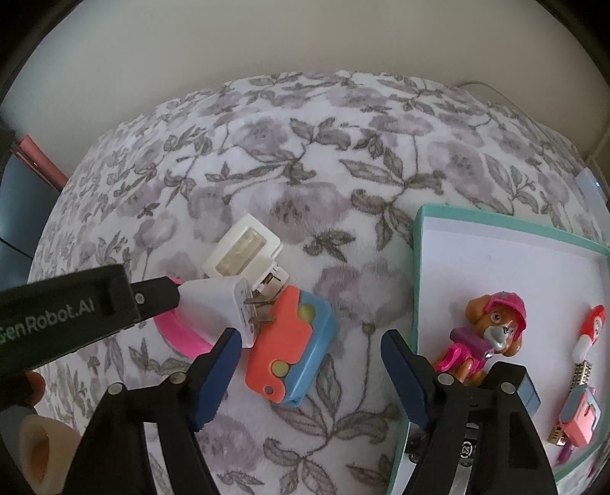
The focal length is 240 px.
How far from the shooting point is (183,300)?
0.394 ft

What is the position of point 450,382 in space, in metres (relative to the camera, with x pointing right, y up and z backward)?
(0.050, -0.041, -0.065)

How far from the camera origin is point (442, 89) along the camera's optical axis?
22.7cm

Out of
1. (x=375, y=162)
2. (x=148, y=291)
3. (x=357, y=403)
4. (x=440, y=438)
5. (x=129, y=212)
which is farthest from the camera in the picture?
(x=129, y=212)

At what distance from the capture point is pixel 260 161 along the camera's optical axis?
210mm

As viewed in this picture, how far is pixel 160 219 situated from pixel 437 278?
26.2cm

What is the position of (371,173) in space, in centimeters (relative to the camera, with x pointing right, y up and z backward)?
(5.4, 8.2, -18.6)

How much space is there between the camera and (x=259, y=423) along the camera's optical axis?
0.133 meters

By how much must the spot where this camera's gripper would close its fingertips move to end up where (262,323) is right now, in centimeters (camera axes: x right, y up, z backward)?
(-3.0, 0.2, -1.2)

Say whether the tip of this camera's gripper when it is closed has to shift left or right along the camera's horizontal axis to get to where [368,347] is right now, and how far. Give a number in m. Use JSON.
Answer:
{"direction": "right", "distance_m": 0.037}

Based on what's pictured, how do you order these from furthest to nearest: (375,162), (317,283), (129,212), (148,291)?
1. (129,212)
2. (375,162)
3. (317,283)
4. (148,291)

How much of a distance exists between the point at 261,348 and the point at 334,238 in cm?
9.0

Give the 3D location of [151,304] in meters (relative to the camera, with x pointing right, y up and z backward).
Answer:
(-0.077, -0.018, -0.096)

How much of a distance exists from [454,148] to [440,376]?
22.3 cm

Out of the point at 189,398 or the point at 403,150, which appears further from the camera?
the point at 403,150

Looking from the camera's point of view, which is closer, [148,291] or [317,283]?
[148,291]

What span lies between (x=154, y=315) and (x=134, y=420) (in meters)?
0.059

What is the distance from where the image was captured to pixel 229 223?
0.623 ft

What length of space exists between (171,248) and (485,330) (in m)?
0.255

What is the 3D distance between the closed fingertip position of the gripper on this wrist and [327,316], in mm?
14

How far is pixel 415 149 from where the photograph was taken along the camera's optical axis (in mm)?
189

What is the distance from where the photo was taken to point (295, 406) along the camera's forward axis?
0.135m

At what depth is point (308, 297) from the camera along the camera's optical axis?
14.0 centimetres

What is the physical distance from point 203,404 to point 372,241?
0.478 ft

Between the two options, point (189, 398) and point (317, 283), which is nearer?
point (189, 398)

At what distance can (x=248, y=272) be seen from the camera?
14.8cm

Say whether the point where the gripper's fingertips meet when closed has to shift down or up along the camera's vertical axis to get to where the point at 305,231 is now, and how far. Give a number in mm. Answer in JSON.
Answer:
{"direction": "up", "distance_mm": 63}
